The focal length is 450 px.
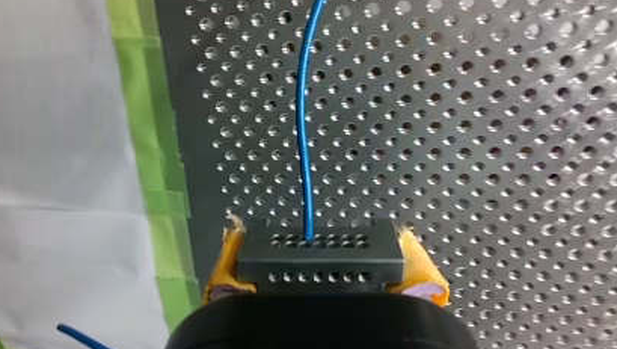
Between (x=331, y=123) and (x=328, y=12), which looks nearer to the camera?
(x=328, y=12)

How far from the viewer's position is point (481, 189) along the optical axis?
33.5 centimetres

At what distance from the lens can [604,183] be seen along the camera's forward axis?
1.021 feet

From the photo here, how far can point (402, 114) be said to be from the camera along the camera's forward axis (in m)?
0.33

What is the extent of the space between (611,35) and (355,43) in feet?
0.52

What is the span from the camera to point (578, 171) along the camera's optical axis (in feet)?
1.02

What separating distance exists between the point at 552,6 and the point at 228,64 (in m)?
0.22

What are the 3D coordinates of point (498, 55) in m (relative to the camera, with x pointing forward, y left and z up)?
(0.297, -0.123, 0.077)

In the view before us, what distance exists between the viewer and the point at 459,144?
324mm

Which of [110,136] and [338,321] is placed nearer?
[338,321]

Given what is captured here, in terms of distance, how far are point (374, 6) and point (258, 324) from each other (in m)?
0.27

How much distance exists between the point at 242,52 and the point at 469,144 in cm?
17.7

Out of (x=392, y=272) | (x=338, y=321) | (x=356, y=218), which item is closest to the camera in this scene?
(x=338, y=321)

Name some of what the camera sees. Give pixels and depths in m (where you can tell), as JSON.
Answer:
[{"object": "black connector", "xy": [320, 265], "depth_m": 0.108}, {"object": "white sheet", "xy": [52, 142], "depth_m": 0.415}, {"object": "blue cable", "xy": [302, 129]}, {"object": "perforated table", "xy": [480, 105], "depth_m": 0.311}]

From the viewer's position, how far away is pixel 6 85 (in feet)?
1.32

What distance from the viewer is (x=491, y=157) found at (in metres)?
0.32

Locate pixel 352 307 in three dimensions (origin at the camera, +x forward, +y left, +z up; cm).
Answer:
(8.1, -0.8, -2.4)

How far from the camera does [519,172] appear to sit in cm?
32.2
